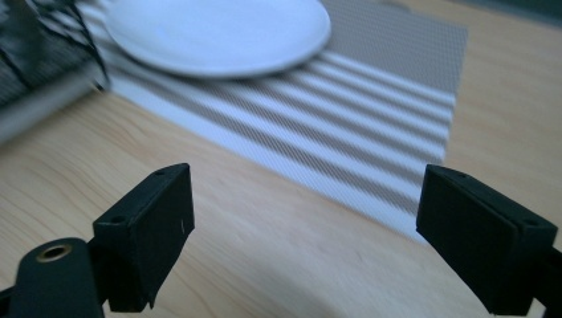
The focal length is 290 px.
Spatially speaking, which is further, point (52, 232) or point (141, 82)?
point (141, 82)

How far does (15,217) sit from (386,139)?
0.792ft

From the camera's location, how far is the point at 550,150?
22.1cm

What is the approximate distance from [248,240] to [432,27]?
0.327m

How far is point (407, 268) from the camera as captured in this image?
0.159 meters

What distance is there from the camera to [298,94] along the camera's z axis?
241 millimetres

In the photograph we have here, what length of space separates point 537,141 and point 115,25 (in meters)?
0.377

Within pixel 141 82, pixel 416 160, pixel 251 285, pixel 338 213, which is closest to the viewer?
pixel 251 285

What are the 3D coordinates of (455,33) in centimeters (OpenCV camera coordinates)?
(20.0, -14.3, 32.8)

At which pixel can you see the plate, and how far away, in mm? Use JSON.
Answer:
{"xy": [219, 25], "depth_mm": 289}

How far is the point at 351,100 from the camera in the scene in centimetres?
24.2

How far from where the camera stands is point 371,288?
15.2 centimetres

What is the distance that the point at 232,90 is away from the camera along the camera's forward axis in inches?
9.39

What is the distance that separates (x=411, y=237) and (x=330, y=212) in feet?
0.162

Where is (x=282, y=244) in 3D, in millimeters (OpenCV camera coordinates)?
(1, 48, 162)

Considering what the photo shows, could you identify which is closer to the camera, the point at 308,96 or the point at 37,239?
the point at 37,239

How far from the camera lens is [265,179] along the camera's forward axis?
188mm

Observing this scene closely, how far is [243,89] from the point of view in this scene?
24.0 cm
